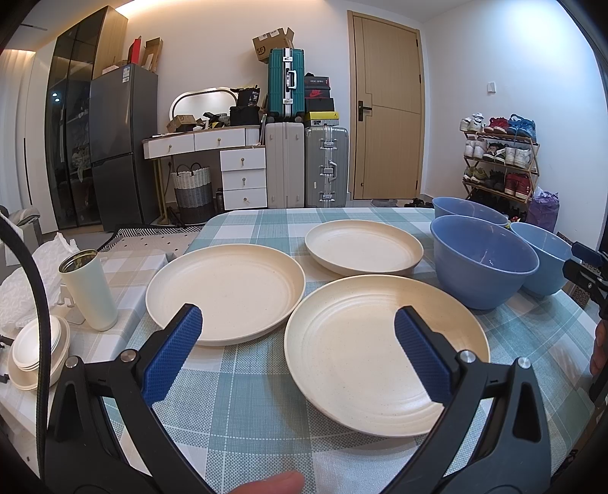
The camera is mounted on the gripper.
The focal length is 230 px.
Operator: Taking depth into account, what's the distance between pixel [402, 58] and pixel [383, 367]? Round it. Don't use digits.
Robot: Three hundred eighty-seven centimetres
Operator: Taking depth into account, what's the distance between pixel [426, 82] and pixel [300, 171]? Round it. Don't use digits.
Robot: Two hundred sixty-six centimetres
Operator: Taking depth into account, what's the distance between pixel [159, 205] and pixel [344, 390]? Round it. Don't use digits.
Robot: Two hundred ninety-eight centimetres
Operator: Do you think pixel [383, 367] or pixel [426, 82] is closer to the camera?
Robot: Pixel [383, 367]
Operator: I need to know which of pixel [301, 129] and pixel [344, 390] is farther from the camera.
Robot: Pixel [301, 129]
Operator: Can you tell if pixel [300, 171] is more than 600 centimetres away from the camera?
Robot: Nope
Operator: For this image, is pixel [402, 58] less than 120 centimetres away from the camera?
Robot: Nope
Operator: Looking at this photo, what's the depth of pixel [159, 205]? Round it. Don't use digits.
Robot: Two hundred forty-nine centimetres
